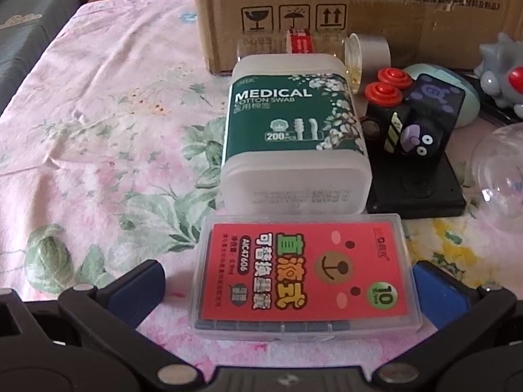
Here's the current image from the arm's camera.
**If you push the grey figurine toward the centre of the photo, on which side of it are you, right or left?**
right

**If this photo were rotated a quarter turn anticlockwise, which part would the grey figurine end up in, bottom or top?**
top

